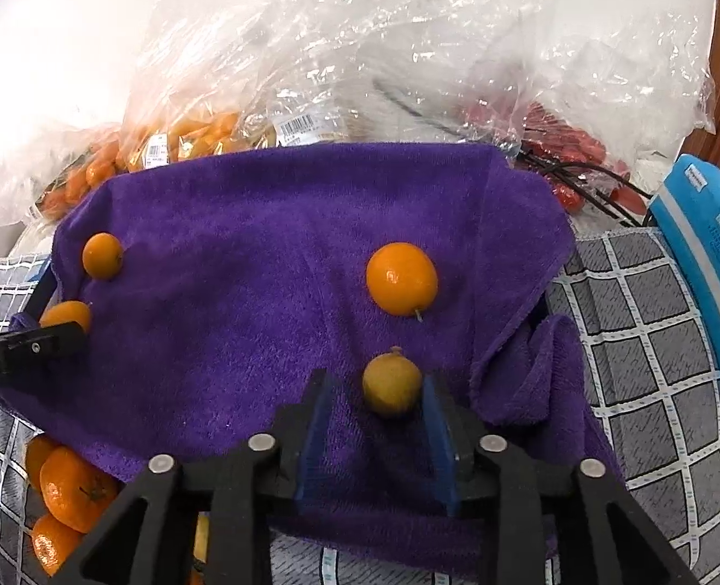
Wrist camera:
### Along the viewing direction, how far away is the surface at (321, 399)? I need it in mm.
About 99 millimetres from the camera.

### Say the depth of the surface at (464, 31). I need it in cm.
Roughly 13.9 centimetres from the viewpoint.

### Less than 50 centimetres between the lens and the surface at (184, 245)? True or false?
true

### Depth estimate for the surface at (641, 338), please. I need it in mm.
133 millimetres, roughly.

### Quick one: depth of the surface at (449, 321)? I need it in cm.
The depth is 15.3 centimetres.

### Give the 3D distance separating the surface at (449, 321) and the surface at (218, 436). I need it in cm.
About 11.8 centimetres apart.

